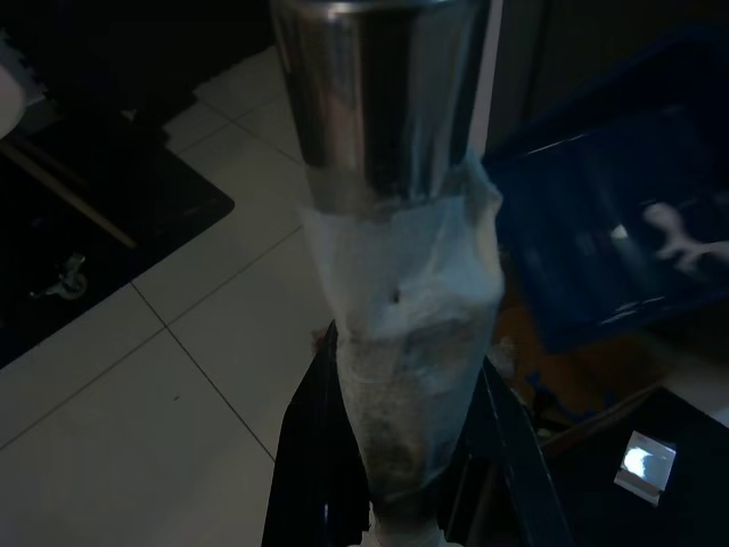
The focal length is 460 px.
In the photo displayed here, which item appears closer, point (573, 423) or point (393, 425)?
point (393, 425)

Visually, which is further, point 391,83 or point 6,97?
point 6,97

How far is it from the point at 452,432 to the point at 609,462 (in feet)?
3.220

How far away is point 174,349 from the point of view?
1.092m

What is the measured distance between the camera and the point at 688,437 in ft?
2.818

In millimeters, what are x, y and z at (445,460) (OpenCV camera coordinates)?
(12, 27, 67)

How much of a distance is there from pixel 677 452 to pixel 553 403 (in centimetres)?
23.2

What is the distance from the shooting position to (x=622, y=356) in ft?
3.055

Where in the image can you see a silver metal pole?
[382,103]

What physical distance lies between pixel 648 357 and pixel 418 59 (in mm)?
1065

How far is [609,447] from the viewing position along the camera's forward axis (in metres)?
0.874

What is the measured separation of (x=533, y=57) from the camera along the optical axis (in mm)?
769

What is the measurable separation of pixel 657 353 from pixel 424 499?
1065 mm

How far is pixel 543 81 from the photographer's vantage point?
79.1 centimetres

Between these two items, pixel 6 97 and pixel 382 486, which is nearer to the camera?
pixel 382 486

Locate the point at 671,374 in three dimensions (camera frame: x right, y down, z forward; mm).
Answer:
(630, 204, 925)

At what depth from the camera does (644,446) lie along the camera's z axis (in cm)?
86.2

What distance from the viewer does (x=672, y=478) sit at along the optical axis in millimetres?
838
